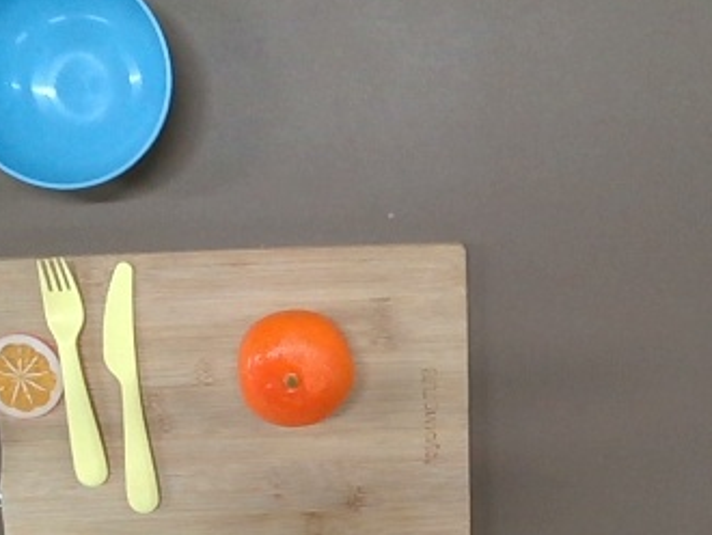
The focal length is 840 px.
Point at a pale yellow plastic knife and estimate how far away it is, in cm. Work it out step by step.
Pixel: (119, 324)
Endpoints: (113, 273), (142, 511)
Apparent size = √((142 − 113)² + (511 − 273)²) = 240 px
Actual size ≈ 16.6 cm
Distance from the camera = focal length × actual size ÷ apparent size = 840 × 16.6 ÷ 240 = 58.1 cm
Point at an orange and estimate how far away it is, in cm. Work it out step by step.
Pixel: (296, 367)
Endpoints: (297, 311), (297, 426)
Apparent size = 426 − 311 = 115 px
Actual size ≈ 7.2 cm
Distance from the camera = focal length × actual size ÷ apparent size = 840 × 7.2 ÷ 115 = 52.6 cm
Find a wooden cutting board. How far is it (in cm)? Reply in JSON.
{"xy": [354, 497], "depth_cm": 58.7}
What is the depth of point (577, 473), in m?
0.597
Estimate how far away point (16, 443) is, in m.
0.577
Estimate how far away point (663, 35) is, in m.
0.547
